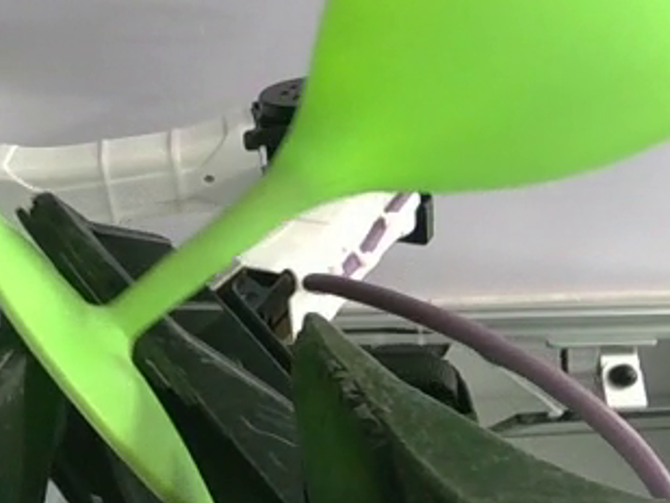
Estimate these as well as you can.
Please compare the spot at [549, 9] and the spot at [129, 87] and say which is nearer to the camera. Use a full sentence. Between the spot at [549, 9] and the spot at [129, 87], the lens is nearest to the spot at [549, 9].
Checking: how far is the spot at [612, 241] from my camera right now? Use a full sentence. The distance between the lens and the spot at [612, 241] is 89.0 centimeters.
What's nearer the camera in this picture, the spot at [246, 44] or the spot at [152, 178]? Use a full sentence. Of the spot at [246, 44] and the spot at [152, 178], the camera is closer to the spot at [152, 178].
Which of these two is further from the camera: the spot at [278, 248], the spot at [42, 280]? Use a full sentence. Given the spot at [278, 248] and the spot at [42, 280], the farther one from the lens is the spot at [278, 248].
